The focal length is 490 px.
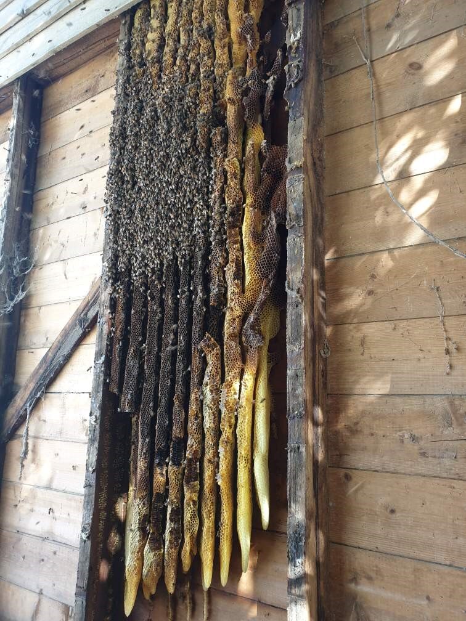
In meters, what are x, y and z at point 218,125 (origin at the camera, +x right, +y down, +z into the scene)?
(-0.04, -0.55, 1.45)

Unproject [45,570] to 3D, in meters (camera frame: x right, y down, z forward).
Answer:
(-0.71, 0.99, 1.86)

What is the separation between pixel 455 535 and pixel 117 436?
0.94 metres

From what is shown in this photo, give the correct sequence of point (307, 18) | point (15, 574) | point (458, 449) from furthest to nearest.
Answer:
point (15, 574) → point (307, 18) → point (458, 449)

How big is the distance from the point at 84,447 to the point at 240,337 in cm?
92

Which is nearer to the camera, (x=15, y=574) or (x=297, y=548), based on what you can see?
(x=297, y=548)

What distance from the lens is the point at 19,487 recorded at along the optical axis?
2.03 meters

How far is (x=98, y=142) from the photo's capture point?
82.2 inches

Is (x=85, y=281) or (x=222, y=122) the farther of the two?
(x=85, y=281)

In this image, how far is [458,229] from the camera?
1.13m

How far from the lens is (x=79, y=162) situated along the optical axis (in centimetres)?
215

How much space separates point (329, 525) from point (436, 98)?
1.09 metres

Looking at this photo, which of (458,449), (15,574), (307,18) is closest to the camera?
(458,449)

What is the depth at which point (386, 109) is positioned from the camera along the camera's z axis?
1305 millimetres

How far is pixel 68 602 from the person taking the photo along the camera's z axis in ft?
5.74

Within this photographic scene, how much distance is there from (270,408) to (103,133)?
1457mm

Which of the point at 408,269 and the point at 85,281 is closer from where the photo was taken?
the point at 408,269

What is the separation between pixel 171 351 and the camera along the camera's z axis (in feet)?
4.52

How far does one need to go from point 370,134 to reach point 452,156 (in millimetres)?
237

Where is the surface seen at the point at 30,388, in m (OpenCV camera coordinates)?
(-0.84, 0.33, 2.03)

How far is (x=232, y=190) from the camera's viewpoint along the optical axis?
1.34 meters

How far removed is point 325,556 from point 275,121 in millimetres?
1193

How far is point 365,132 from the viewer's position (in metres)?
1.33
